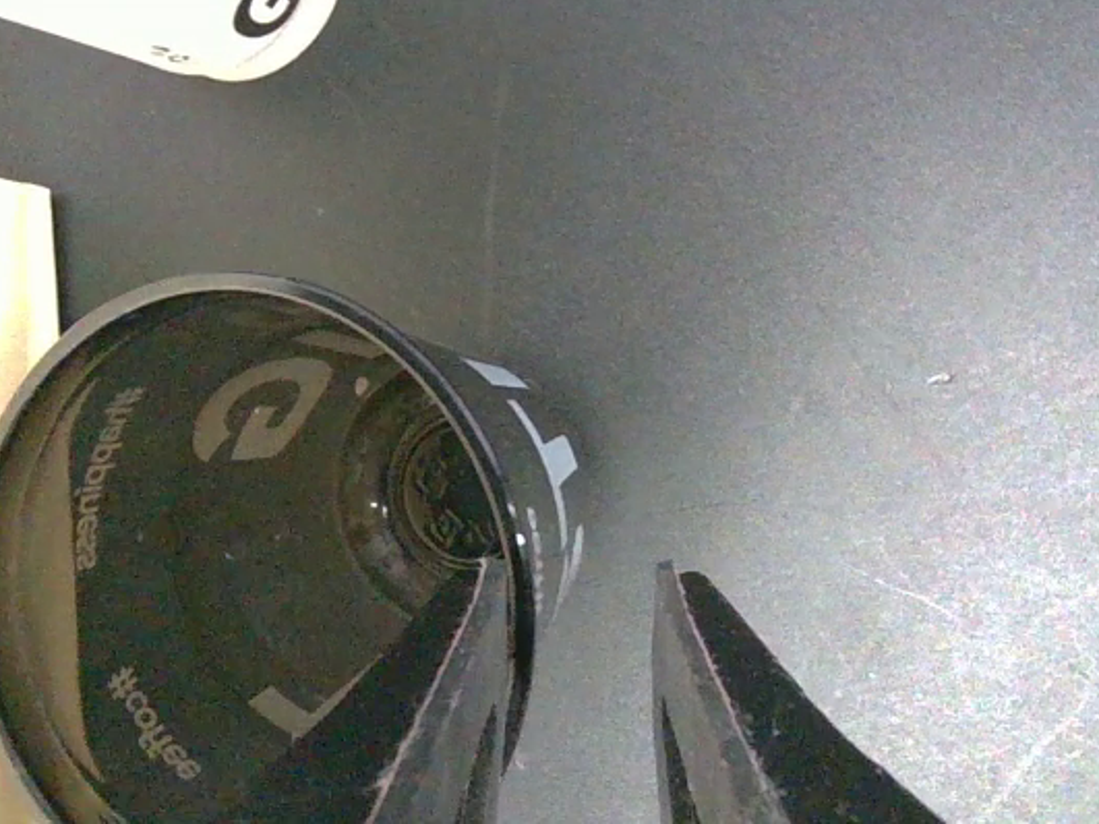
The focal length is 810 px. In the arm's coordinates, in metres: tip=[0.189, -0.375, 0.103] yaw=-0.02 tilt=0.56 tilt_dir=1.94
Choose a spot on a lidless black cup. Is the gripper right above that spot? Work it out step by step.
Lidless black cup: at (239, 477)
Going straight down, the gripper lands at: (678, 503)
Offset right in the image ≈ -0.081 m
Offset up in the image ≈ 0.008 m
Image right, in the arm's axes = (cos(yaw), sin(yaw)) = (cos(-0.02), sin(-0.02)) = (1.000, -0.020)
Image up, in the arm's axes = (-sin(yaw), cos(yaw)) = (0.020, 1.000)
Move = offset right · image right + offset up · image up = -0.081 · (1.000, -0.020) + 0.008 · (0.020, 1.000) = (-0.081, 0.010) m
Goal = tip + move = (0.189, -0.375) + (-0.081, 0.010) = (0.108, -0.365) m
Length of the move = √((-0.081)² + 0.010²) = 0.082 m
Lined up (within 0.02 m)? 0.082 ≥ 0.02, so no
